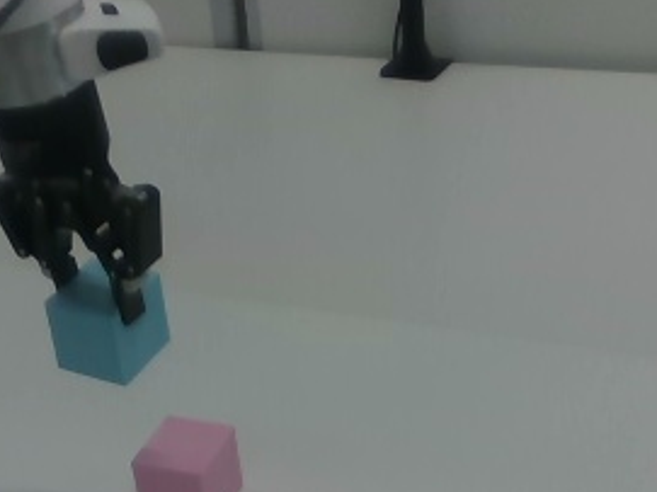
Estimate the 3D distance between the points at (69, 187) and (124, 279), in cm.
7.5
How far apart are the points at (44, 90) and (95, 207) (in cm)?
9.3
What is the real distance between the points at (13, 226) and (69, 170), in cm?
9.9
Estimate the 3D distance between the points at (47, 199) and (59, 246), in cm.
5.7
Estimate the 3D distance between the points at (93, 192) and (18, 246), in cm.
10.0
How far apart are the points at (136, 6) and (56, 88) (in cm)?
8.0
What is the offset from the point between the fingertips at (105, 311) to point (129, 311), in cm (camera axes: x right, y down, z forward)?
1.9, 0.1, -2.7
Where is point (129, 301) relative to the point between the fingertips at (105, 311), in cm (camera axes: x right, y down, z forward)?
1.9, -0.5, -3.3
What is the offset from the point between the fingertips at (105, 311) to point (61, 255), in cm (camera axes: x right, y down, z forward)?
-3.1, -3.9, -0.6
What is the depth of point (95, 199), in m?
0.970
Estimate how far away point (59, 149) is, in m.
0.943
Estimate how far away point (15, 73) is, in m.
0.906
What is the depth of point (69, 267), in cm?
105.0
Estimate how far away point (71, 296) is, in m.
1.057
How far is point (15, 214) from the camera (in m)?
1.034
